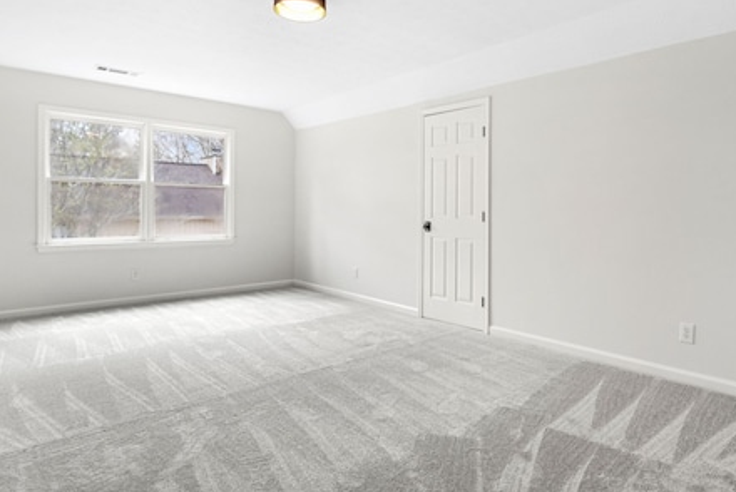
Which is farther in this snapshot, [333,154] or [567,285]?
[333,154]

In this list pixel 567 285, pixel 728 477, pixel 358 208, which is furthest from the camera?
pixel 358 208

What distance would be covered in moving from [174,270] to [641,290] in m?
5.39

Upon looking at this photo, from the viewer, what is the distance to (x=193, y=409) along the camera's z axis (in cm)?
289

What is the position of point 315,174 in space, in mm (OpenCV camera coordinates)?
(-702, -1010, 6685)

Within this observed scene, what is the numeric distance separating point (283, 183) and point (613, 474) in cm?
591

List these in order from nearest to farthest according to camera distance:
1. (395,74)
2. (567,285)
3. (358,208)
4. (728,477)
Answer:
(728,477)
(567,285)
(395,74)
(358,208)

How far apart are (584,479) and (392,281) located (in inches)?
142

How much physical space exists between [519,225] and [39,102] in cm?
516

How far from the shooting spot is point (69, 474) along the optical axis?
224 cm

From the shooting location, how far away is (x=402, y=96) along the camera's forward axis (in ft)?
16.5

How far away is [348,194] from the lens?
239 inches

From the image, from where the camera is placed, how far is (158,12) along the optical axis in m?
3.54

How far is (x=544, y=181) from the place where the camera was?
12.3 ft

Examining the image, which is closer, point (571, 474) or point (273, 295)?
point (571, 474)

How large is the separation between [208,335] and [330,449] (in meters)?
2.50

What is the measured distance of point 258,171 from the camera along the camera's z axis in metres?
6.84

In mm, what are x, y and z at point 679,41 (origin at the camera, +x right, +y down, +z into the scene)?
(2100, -1381, 2857)

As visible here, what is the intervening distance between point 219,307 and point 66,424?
3015 mm

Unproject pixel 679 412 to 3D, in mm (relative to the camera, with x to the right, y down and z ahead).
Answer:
(1820, 970, 2530)

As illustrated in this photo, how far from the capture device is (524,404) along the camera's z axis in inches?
109

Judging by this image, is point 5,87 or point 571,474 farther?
point 5,87

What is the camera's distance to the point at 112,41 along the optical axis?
4208mm
